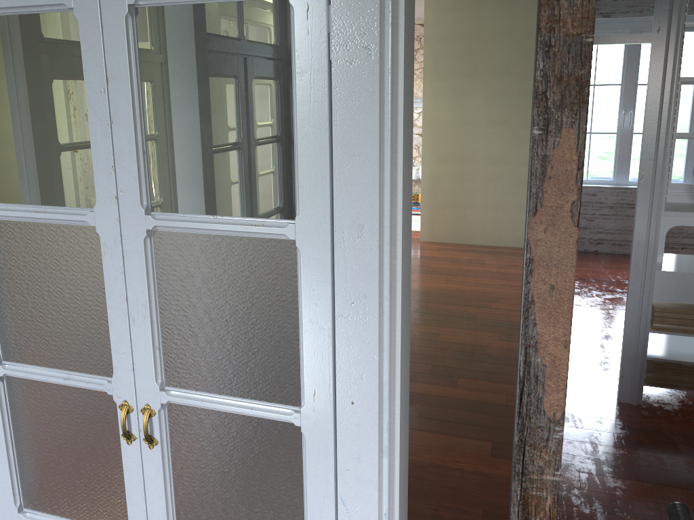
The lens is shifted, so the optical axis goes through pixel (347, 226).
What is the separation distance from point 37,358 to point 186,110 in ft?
2.63

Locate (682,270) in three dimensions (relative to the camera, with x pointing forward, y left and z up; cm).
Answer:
(349, -195, -26)

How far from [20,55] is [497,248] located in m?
6.58

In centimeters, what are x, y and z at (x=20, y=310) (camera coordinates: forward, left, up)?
(155, 84, -22)

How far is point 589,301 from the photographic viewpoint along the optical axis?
549 centimetres

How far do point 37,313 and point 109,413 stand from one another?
313 mm

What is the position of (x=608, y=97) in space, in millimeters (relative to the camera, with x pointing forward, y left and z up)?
(6916, -3011, 1484)

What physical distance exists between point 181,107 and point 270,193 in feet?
0.88

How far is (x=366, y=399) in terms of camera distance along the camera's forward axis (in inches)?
49.8

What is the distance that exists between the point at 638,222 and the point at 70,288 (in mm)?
3094

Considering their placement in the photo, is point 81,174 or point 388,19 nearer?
point 388,19

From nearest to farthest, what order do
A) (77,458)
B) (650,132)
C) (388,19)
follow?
(388,19) < (77,458) < (650,132)

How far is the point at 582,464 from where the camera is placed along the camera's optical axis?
10.2 ft

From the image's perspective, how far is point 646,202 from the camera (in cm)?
343

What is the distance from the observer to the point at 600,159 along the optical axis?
279 inches

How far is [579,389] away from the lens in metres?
3.87

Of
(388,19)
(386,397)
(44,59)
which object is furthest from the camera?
(44,59)

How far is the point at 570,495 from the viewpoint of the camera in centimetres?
286

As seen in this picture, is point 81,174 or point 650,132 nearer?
point 81,174

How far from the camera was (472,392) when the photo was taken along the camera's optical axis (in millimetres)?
3845

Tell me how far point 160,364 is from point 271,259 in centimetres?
41

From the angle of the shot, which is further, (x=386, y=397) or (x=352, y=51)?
(x=386, y=397)

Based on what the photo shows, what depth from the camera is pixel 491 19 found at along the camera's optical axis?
275 inches
